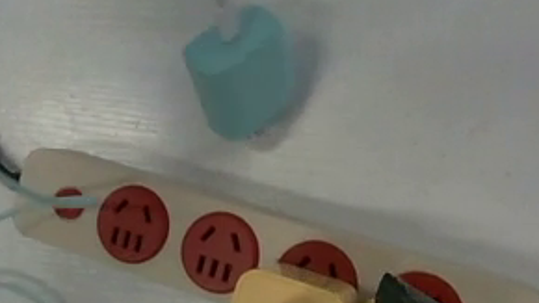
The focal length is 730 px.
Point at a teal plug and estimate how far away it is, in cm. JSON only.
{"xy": [246, 73], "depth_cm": 31.5}
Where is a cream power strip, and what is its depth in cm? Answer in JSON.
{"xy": [188, 237], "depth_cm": 33.6}
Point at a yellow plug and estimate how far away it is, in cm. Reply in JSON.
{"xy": [320, 300], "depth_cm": 26.8}
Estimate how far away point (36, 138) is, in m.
0.398
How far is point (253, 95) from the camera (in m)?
0.322
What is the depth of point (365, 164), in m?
0.339
